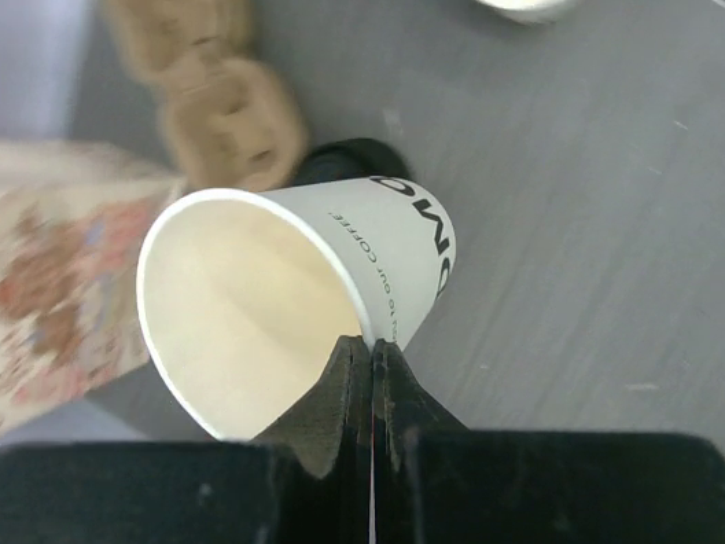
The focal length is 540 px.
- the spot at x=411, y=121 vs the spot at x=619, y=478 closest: The spot at x=619, y=478.
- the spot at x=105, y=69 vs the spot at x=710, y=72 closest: The spot at x=710, y=72.
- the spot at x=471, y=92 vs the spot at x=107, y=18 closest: The spot at x=471, y=92.
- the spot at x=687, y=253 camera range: 15.4 inches.
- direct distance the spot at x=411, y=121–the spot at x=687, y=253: 9.4 inches.
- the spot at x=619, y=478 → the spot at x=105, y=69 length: 25.0 inches.
